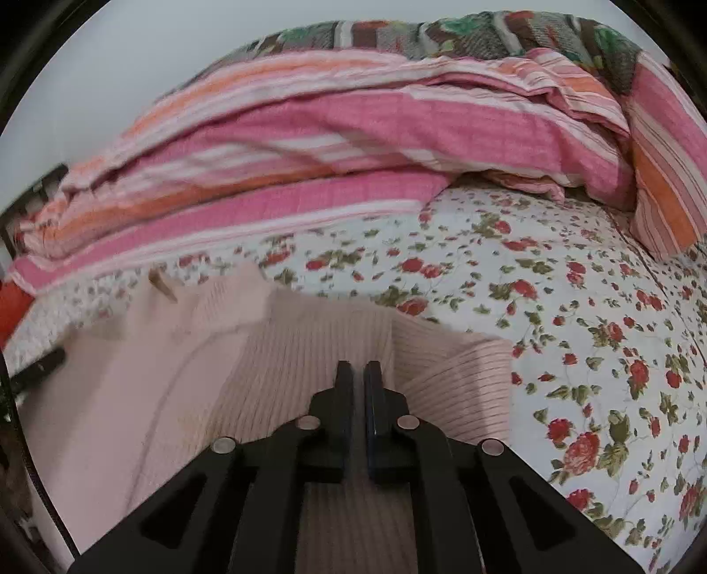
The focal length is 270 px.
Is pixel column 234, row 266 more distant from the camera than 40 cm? Nope.
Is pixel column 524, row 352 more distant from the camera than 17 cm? Nope.
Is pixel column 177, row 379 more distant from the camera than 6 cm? Yep.
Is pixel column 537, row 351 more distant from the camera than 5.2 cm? Yep.
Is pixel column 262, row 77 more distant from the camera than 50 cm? Nope.
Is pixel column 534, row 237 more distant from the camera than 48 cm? Nope.
